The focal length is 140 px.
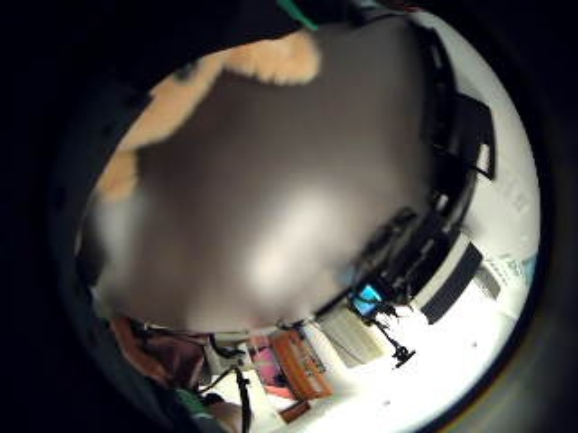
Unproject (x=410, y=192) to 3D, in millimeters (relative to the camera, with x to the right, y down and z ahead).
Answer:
(253, -36, 234)

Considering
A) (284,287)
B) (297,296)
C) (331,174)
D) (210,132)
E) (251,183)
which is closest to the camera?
(210,132)

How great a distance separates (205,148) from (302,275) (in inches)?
7.20

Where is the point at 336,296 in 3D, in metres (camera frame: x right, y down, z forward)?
(0.126, 0.256, 0.342)

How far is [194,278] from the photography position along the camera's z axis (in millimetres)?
103

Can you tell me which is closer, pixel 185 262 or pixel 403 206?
pixel 185 262

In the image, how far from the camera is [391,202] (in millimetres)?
204

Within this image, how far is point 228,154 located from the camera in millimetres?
74

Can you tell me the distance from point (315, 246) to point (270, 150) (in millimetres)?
117

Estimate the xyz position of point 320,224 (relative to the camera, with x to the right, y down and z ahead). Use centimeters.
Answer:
(2.9, 1.7, 14.1)

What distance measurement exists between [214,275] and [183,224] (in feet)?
0.20

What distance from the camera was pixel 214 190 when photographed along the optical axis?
0.08 metres

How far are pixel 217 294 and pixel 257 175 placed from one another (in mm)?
143

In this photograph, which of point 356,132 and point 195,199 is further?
point 356,132

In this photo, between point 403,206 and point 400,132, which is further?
point 403,206

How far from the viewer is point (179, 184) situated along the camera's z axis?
0.07 m

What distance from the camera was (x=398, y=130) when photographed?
0.13 metres

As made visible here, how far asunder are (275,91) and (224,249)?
123mm

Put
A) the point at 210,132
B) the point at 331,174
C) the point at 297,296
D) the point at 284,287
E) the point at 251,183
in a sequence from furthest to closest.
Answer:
the point at 297,296 → the point at 284,287 → the point at 331,174 → the point at 251,183 → the point at 210,132

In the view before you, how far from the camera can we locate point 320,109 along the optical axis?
8.3cm

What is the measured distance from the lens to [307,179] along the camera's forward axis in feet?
0.35

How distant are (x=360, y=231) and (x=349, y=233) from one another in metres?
0.03

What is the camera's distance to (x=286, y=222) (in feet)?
0.39
